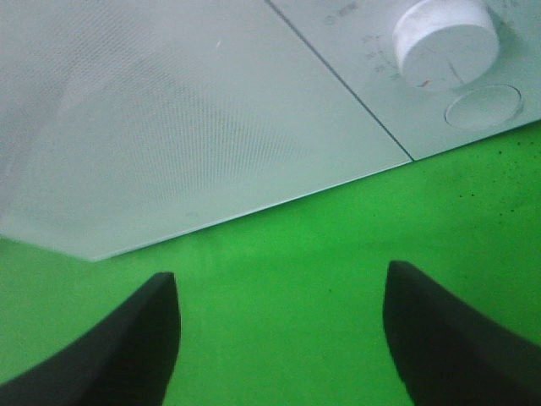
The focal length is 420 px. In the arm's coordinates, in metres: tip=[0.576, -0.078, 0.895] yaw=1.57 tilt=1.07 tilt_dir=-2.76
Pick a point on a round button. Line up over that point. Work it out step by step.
Round button: at (485, 107)
Spot straight below the gripper: (427, 375)
Offset right in the picture ≈ 0.069 m
Offset up in the picture ≈ 0.098 m
Picture right, in the arm's axes = (cos(yaw), sin(yaw)) = (cos(1.57), sin(1.57)) = (0.001, 1.000)
Picture up, in the arm's axes = (-sin(yaw), cos(yaw)) = (-1.000, 0.001)
Move = offset right × picture right + offset up × picture up = 0.069 × (0.001, 1.000) + 0.098 × (-1.000, 0.001) = (-0.098, 0.069) m
Goal = tip + move = (0.576, -0.078) + (-0.098, 0.069) = (0.478, -0.009) m
Length of the move = √((-0.098)² + 0.069²) = 0.120 m
Lined up before moving (within 0.02 m)? 0.120 ≥ 0.02, so no
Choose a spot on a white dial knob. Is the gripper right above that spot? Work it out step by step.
White dial knob: at (445, 41)
Spot straight below the gripper: (427, 375)
Offset right in the picture ≈ 0.063 m
Offset up in the picture ≈ 0.087 m
Picture right, in the arm's axes = (cos(yaw), sin(yaw)) = (cos(1.57), sin(1.57)) = (0.001, 1.000)
Picture up, in the arm's axes = (-sin(yaw), cos(yaw)) = (-1.000, 0.001)
Move = offset right × picture right + offset up × picture up = 0.063 × (0.001, 1.000) + 0.087 × (-1.000, 0.001) = (-0.087, 0.063) m
Goal = tip + move = (0.576, -0.078) + (-0.087, 0.063) = (0.489, -0.015) m
Length of the move = √((-0.087)² + 0.063²) = 0.107 m
Lined up (within 0.02 m)? 0.107 ≥ 0.02, so no
